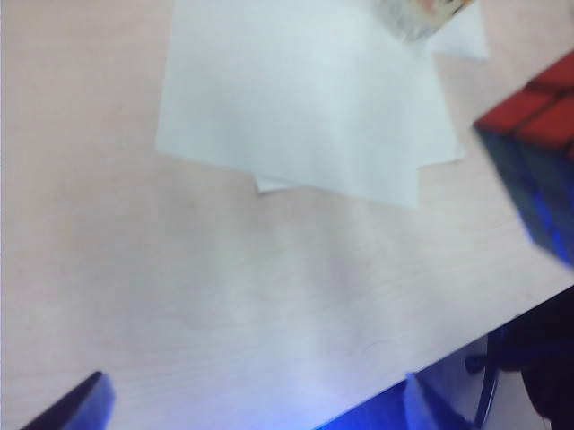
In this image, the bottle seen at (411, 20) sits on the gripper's right.
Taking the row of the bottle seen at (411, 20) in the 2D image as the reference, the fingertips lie below it.
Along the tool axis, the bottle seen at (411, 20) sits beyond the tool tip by 31.6 cm.
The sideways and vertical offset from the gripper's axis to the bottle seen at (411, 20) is 10.4 cm to the right and 5.7 cm up.
